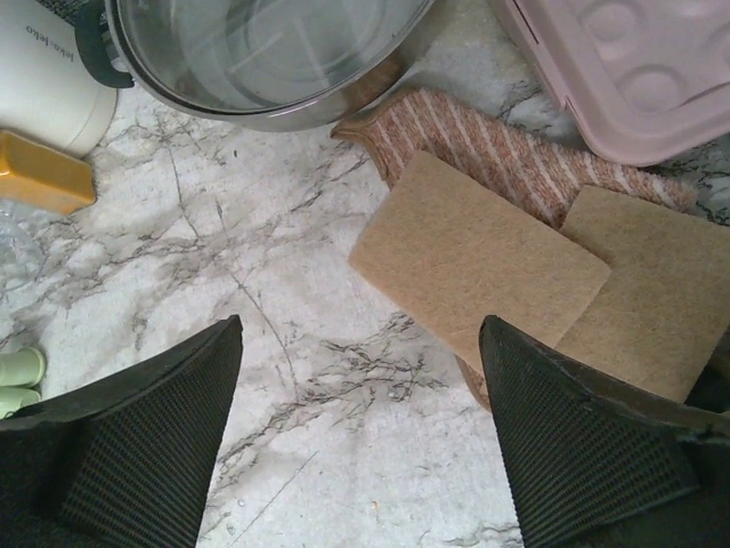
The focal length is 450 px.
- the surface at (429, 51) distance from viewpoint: 0.345 meters
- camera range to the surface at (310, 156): 0.362 meters
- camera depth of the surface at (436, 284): 0.302 meters
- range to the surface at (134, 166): 0.410 meters
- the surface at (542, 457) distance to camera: 0.099 meters
